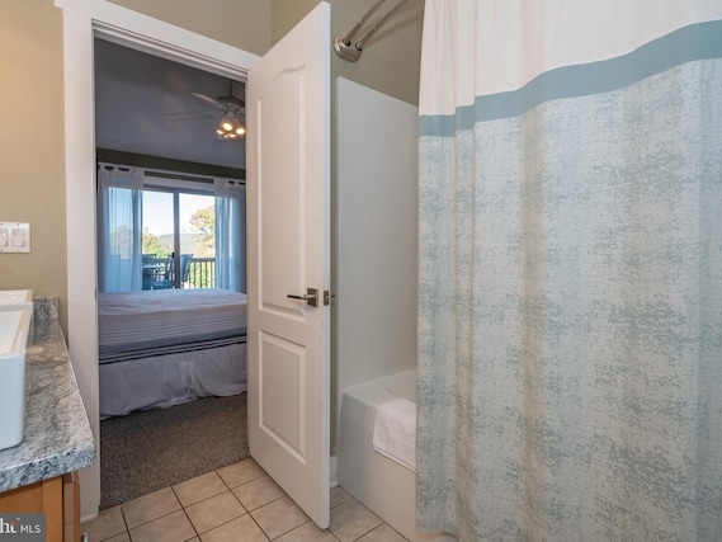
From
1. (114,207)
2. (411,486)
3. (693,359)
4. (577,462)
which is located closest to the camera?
(693,359)

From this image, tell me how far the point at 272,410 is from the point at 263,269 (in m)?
0.67

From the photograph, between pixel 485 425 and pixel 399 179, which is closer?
pixel 485 425

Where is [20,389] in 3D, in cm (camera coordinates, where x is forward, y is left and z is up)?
(54, 49, -17)

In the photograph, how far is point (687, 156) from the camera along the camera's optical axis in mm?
775

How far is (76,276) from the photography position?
149 cm

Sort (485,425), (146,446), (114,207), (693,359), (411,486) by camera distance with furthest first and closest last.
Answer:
(114,207)
(146,446)
(411,486)
(485,425)
(693,359)

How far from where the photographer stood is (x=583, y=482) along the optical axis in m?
0.94

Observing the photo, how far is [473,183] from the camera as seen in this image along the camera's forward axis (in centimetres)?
116

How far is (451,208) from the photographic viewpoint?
128cm

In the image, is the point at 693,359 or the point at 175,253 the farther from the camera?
the point at 175,253

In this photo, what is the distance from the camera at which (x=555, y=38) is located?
3.12ft

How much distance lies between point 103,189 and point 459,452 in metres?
5.43

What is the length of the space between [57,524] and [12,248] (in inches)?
50.0

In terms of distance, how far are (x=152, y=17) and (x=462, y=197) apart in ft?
5.10

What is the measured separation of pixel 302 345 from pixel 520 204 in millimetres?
969

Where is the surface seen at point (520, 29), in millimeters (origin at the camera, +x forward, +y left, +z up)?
(1042, -452, 680)

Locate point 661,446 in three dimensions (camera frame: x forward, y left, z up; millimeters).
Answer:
(814, -666, -388)

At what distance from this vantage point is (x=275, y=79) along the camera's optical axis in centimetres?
164

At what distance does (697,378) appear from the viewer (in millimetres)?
774

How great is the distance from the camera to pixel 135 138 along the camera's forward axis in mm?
4580

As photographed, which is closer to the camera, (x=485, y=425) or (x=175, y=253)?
(x=485, y=425)

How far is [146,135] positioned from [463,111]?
14.8ft
